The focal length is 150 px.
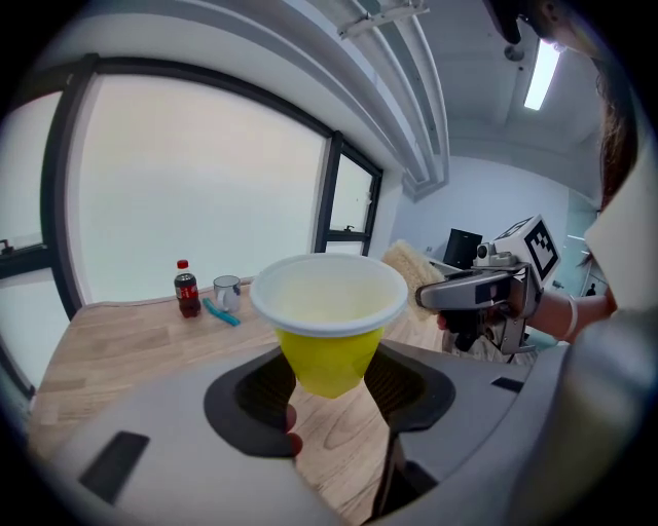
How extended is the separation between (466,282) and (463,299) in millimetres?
18

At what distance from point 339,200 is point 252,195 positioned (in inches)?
32.57

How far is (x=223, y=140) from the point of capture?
0.60m

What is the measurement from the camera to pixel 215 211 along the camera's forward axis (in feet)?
2.33

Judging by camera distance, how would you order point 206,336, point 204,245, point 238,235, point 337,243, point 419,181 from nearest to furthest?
point 206,336, point 204,245, point 238,235, point 337,243, point 419,181

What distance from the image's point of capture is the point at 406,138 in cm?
120.7

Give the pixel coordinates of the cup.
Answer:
(330,318)

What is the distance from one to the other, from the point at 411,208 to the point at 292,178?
2159mm

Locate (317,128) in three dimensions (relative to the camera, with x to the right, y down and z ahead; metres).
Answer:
(-0.084, -1.030, 0.948)

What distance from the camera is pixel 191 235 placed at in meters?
0.65

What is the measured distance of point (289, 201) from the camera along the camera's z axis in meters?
1.05

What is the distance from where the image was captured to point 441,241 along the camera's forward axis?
85.98 inches

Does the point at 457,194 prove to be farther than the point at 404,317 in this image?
Yes

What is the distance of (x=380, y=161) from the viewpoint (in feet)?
4.89

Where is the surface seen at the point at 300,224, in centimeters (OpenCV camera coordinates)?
(-22.0, -32.7, 120.4)

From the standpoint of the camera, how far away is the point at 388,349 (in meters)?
0.07

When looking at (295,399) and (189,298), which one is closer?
(295,399)

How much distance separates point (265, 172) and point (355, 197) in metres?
1.00
